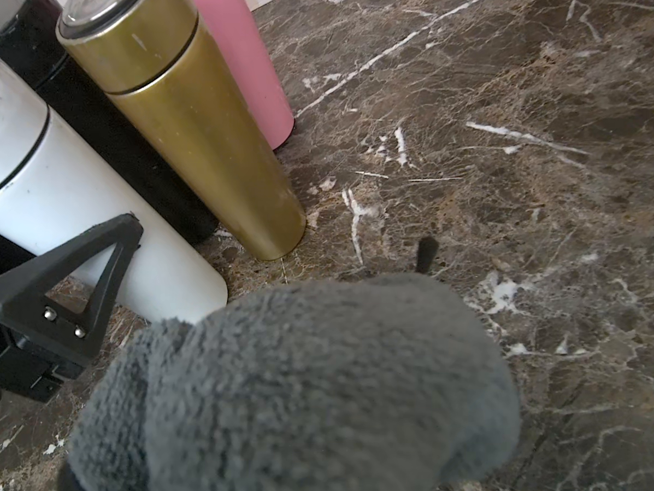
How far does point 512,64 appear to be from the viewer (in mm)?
354

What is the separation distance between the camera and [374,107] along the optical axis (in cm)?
37.2

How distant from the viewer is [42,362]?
0.529 feet

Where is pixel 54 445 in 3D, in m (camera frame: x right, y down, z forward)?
(-0.251, 0.173, 0.297)

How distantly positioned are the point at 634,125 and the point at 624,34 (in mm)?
85

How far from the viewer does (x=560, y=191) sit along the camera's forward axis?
29.8cm

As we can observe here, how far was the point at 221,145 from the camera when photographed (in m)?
0.210

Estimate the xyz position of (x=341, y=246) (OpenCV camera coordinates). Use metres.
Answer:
(0.009, 0.000, 0.318)

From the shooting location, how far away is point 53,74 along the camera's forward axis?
18.8 centimetres

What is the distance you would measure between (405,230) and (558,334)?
0.114 meters

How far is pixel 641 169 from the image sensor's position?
0.293 metres

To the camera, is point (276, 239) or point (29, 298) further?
point (276, 239)

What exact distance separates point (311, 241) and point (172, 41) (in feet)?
0.649

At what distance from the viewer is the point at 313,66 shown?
0.420m

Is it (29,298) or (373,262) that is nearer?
(29,298)

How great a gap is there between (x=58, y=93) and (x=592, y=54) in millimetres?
400

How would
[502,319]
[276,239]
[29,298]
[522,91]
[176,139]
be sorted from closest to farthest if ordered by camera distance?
1. [29,298]
2. [176,139]
3. [502,319]
4. [276,239]
5. [522,91]
